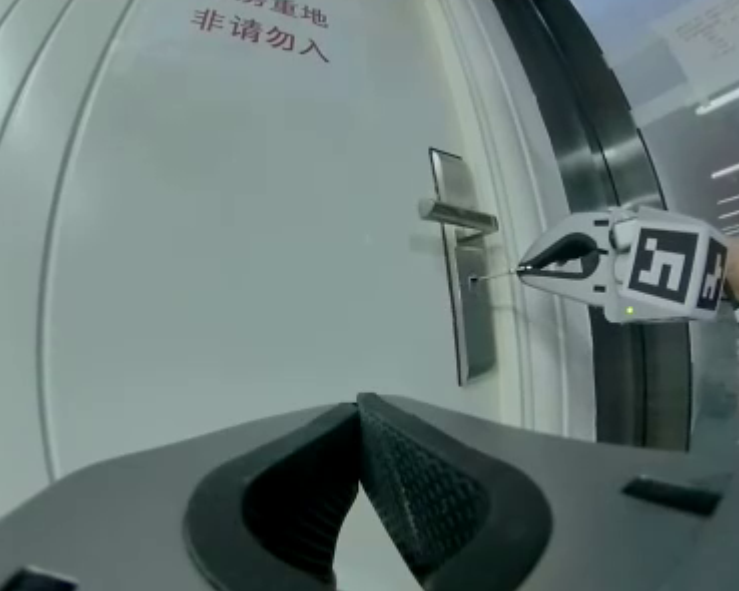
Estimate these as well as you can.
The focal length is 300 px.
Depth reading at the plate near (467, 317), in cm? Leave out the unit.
39.9
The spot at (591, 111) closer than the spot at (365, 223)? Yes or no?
No
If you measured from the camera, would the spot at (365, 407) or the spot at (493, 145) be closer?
spot at (365, 407)
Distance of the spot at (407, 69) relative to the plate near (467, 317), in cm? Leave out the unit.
41.0
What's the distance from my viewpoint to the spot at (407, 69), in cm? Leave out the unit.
41.5
